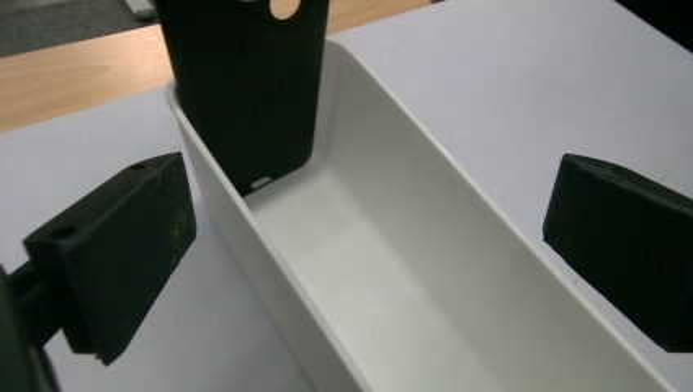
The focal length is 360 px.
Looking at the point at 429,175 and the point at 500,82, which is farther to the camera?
the point at 500,82

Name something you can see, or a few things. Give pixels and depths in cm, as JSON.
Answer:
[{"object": "bin floor", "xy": [326, 244], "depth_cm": 23.0}]

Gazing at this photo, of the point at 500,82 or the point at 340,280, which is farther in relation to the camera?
the point at 500,82

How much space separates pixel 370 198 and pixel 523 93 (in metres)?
0.24

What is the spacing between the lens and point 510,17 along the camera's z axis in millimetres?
440

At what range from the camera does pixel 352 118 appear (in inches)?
8.36

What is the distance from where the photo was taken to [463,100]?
338mm

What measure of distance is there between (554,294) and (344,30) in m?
0.34

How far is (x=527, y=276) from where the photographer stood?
15.6 cm

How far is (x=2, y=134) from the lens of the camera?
226 millimetres

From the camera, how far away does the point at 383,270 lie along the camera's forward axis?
9.02 inches

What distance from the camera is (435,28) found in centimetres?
39.1

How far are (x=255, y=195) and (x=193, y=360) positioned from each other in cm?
10.3

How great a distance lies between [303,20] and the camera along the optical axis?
168mm

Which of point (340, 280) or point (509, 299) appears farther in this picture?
point (340, 280)

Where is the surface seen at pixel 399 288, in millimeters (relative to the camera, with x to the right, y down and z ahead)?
(34, 58, 225)

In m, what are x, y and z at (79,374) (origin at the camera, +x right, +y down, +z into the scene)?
(-0.128, 0.086, 0.169)

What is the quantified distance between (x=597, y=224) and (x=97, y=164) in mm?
265
